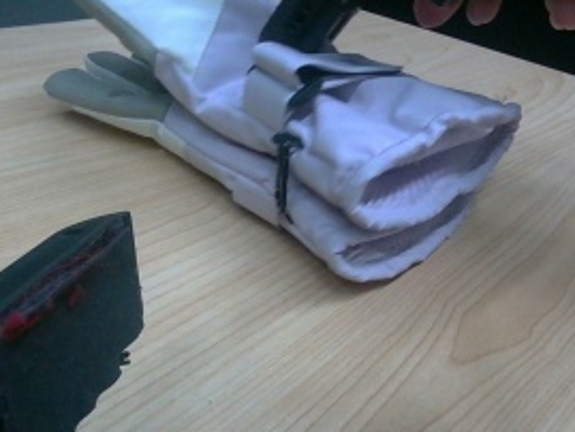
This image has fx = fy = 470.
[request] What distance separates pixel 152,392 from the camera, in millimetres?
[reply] Estimated at 144 millimetres.
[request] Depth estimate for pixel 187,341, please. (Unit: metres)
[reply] It's 0.161 metres away.
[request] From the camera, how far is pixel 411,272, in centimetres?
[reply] Somewhere near 19.2 centimetres.
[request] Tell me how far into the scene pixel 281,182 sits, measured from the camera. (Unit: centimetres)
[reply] Roughly 18.5 centimetres from the viewpoint.
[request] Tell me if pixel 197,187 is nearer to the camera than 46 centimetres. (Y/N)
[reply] Y
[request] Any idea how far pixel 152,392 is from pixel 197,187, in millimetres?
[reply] Close to 117 millimetres.
